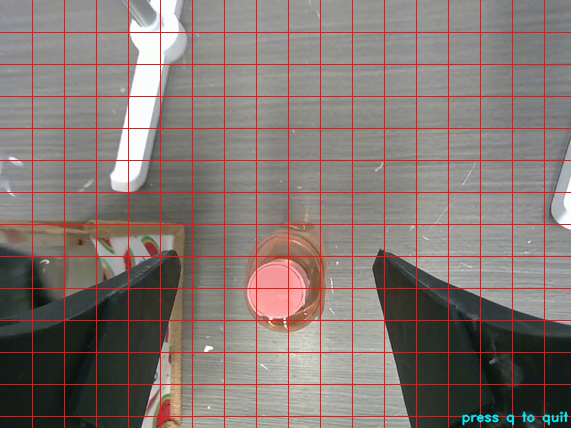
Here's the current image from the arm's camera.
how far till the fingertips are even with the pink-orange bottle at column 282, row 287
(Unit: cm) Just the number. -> 0.7
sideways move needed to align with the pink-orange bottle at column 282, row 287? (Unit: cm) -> right: 0.4
